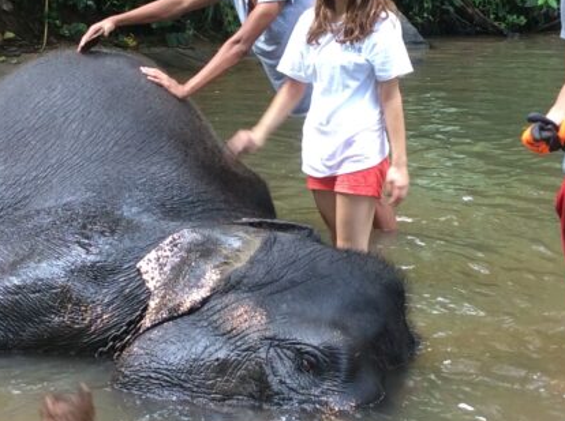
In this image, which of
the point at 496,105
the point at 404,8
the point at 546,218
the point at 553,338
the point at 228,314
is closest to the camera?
the point at 228,314

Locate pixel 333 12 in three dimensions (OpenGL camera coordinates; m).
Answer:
(0.21, 0.80, -4.21)

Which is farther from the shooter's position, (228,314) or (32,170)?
(32,170)

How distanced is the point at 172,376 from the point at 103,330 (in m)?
0.45

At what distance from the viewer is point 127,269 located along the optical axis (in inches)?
141

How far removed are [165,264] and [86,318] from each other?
353 mm

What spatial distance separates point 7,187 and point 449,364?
190 centimetres

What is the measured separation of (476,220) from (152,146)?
1947 millimetres

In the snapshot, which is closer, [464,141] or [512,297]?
[512,297]

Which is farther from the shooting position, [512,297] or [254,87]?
[254,87]

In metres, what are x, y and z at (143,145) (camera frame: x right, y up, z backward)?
(-0.58, 0.27, -4.32)

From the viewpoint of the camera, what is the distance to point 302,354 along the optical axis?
3.10m

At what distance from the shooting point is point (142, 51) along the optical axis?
34.6 feet

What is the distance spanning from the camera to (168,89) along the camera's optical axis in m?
4.80

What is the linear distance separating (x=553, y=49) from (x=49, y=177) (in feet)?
29.7

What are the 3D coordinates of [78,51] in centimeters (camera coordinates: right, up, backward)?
(-100, 78, -504)

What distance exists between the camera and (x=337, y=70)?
163 inches

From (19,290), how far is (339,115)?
1.44 meters

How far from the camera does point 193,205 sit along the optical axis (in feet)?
13.4

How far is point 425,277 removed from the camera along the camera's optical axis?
4.61 meters

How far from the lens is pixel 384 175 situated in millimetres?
4299

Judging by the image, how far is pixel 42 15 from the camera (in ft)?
35.6

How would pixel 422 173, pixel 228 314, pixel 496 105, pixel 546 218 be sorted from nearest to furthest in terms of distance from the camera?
pixel 228 314 < pixel 546 218 < pixel 422 173 < pixel 496 105
